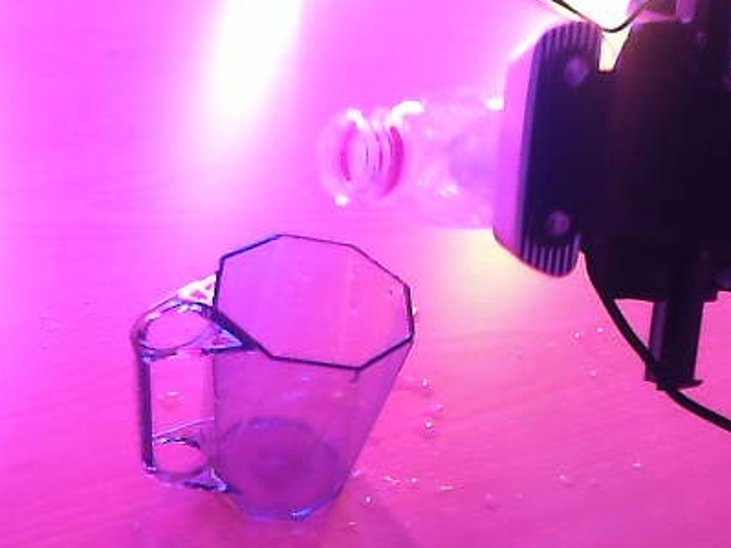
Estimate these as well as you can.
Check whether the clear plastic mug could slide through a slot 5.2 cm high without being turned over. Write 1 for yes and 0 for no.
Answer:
0
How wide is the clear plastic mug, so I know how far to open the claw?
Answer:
9.7 cm
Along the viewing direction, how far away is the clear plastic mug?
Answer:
30.3 cm
